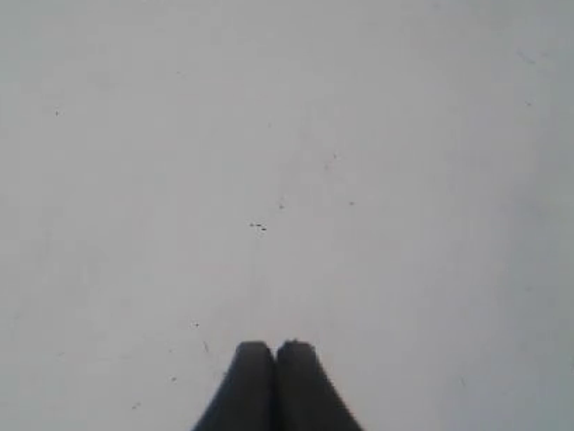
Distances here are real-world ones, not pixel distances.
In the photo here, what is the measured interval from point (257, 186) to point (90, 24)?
226 millimetres

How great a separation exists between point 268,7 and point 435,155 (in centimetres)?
19.2

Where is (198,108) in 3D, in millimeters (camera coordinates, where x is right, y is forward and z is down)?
(-52, 405, -63)

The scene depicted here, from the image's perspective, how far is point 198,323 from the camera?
0.29 metres

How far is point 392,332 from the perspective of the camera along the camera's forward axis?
0.28 metres

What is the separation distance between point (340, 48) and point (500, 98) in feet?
0.35

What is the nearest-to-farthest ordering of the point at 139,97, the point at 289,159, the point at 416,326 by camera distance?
the point at 416,326, the point at 289,159, the point at 139,97

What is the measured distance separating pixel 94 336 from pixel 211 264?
0.06m

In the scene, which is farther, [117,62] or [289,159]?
[117,62]

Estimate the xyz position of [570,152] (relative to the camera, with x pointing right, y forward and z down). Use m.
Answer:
(0.136, 0.339, -0.030)

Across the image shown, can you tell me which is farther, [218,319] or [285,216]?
[285,216]

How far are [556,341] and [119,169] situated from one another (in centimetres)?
23.3

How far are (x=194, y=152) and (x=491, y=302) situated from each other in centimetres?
17.7

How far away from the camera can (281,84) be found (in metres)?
0.41

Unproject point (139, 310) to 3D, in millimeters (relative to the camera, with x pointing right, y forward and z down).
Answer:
(-65, 303, 42)

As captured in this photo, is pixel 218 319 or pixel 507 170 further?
pixel 507 170

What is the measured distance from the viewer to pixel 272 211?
336mm

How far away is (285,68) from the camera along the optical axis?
0.42 meters

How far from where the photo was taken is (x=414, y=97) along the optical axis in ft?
1.27

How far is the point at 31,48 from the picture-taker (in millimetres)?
480

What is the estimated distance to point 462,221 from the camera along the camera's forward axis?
0.32 m

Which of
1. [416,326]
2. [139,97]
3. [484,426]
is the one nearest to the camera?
[484,426]

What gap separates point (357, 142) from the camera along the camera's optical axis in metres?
0.36
